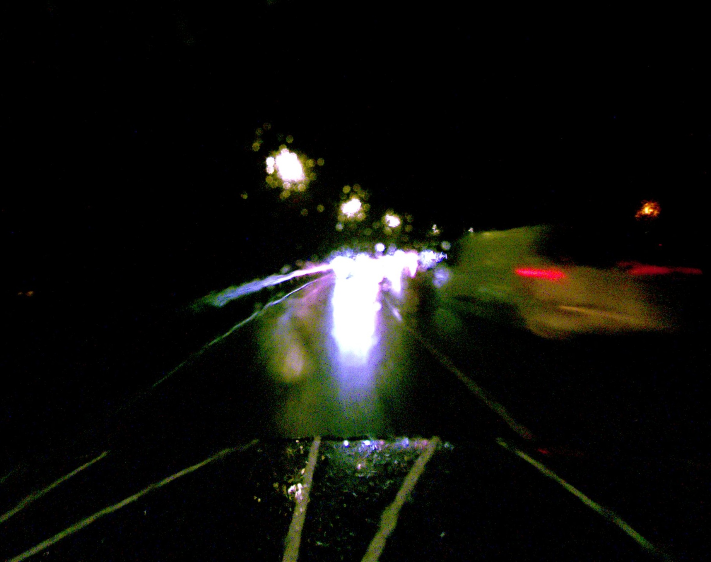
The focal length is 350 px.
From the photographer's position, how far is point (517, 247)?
5.64 m

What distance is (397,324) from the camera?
8.78 meters

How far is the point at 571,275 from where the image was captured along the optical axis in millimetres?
4432

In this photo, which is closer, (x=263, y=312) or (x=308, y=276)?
(x=263, y=312)

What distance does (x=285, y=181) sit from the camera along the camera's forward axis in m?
19.7

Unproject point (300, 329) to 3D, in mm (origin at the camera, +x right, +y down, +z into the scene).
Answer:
(-1286, 1127, 8108)

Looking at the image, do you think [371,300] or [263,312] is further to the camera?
[371,300]

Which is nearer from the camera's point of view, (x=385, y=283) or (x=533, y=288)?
(x=533, y=288)

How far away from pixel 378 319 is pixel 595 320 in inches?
224

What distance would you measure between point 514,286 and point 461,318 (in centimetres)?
233

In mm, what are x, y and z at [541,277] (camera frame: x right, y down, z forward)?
(2419, -58, 4916)

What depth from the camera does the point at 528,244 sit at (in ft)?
17.7

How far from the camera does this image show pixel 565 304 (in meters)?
4.51

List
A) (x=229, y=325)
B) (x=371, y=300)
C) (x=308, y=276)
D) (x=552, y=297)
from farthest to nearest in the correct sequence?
(x=308, y=276)
(x=371, y=300)
(x=229, y=325)
(x=552, y=297)

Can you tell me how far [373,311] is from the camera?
35.2ft

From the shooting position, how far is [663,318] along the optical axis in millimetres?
4036

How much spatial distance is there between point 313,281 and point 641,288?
1896 cm

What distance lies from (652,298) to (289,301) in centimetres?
1070

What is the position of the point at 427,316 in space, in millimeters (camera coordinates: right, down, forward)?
(1914, 946, 9959)

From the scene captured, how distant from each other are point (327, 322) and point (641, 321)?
624cm

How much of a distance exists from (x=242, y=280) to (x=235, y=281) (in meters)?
0.49

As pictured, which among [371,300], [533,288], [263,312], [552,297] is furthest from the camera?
[371,300]

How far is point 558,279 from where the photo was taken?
4.61 meters
